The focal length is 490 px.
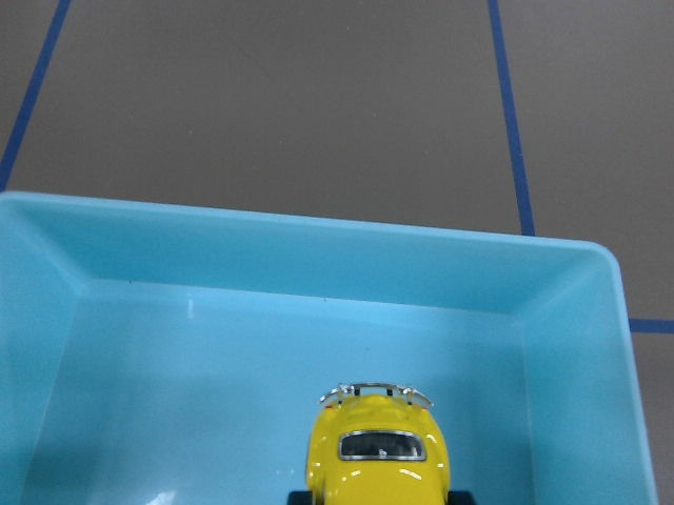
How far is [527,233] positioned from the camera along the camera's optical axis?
0.357 metres

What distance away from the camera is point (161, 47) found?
16.31 inches

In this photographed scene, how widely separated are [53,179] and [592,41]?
0.467m

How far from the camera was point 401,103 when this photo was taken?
400 mm

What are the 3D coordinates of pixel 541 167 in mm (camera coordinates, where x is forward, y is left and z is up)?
(380, -160, 65)

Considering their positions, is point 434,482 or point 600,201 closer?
point 434,482

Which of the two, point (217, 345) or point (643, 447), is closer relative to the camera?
point (643, 447)

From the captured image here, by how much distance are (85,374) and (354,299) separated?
6.98 inches

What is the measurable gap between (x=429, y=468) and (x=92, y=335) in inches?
9.91

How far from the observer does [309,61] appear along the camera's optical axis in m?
0.414

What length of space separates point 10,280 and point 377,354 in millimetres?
216

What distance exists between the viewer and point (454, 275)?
11.32 inches

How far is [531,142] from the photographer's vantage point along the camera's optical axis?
0.389 meters

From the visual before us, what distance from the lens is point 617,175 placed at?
0.379 metres

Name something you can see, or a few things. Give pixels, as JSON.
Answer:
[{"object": "car", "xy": [378, 459]}]

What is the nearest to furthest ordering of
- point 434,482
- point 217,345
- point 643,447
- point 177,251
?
point 434,482
point 643,447
point 177,251
point 217,345

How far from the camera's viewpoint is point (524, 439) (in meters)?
0.301

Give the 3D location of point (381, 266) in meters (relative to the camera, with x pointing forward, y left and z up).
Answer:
(0.284, -0.026, -0.009)
